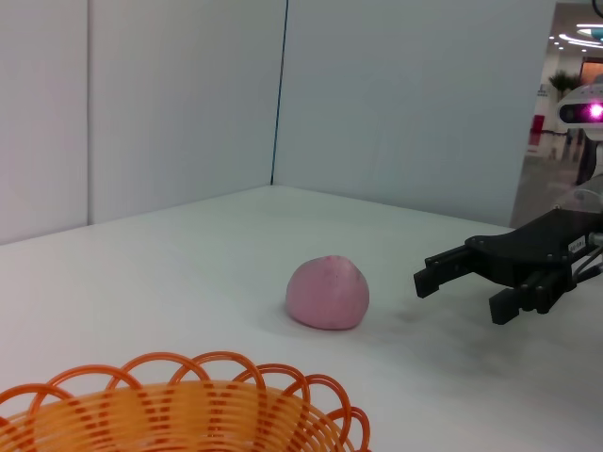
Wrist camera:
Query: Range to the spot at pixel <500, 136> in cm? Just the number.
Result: 77.5
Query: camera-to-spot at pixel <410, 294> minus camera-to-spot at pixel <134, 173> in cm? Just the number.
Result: -14.7
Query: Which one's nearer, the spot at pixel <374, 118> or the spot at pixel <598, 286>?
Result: spot at pixel <598, 286>
